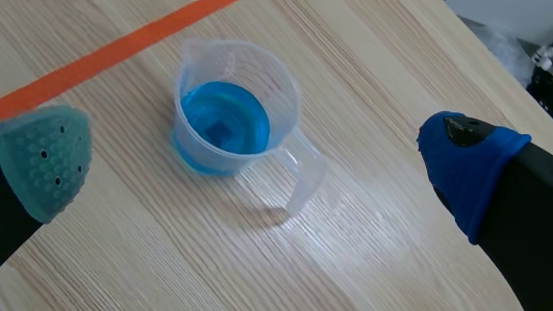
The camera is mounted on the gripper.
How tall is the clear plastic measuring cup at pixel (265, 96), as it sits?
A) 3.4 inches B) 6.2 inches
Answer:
A
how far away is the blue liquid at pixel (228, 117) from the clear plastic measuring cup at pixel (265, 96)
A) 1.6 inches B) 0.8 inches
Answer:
A
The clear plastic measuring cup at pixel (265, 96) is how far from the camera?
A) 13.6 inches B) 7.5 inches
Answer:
A
